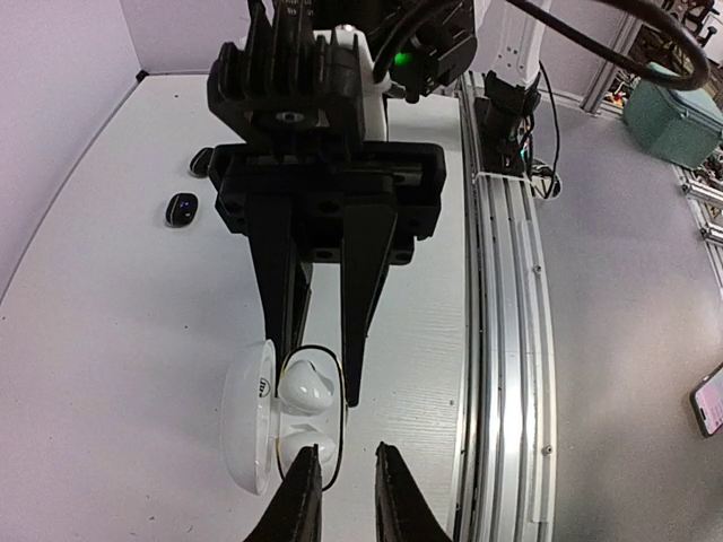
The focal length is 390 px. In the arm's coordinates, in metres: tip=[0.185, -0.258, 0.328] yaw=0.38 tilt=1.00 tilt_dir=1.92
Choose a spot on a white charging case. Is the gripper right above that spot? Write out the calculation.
White charging case: pixel (257, 418)
Going straight down, the gripper lands at: (347, 467)
Gap right in the picture ≈ -0.028 m
Gap up in the picture ≈ 0.013 m
Picture right, in the arm's axes = (cos(yaw), sin(yaw)) = (cos(0.38), sin(0.38)) = (0.929, 0.371)
Picture up, in the arm's axes = (-sin(yaw), cos(yaw)) = (-0.371, 0.929)
Move = gap right * picture right + gap up * picture up = -0.028 * (0.929, 0.371) + 0.013 * (-0.371, 0.929) = (-0.031, 0.002) m
Target = tip + move = (0.185, -0.258) + (-0.031, 0.002) = (0.154, -0.256) m
Length of the move = sqrt((-0.031)^2 + 0.002^2) = 0.031 m
Lined up (within 0.02 m)? 0.031 >= 0.02, so no
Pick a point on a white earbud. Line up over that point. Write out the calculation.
White earbud: pixel (305, 392)
Going straight down, the gripper lands at: (347, 467)
Gap right in the picture ≈ -0.014 m
Gap up in the picture ≈ 0.024 m
Picture right, in the arm's axes = (cos(yaw), sin(yaw)) = (cos(0.38), sin(0.38)) = (0.929, 0.371)
Picture up, in the arm's axes = (-sin(yaw), cos(yaw)) = (-0.371, 0.929)
Move = gap right * picture right + gap up * picture up = -0.014 * (0.929, 0.371) + 0.024 * (-0.371, 0.929) = (-0.022, 0.017) m
Target = tip + move = (0.185, -0.258) + (-0.022, 0.017) = (0.163, -0.241) m
Length of the move = sqrt((-0.022)^2 + 0.017^2) = 0.028 m
Lined up to begin with (within 0.02 m)? 0.028 >= 0.02, so no
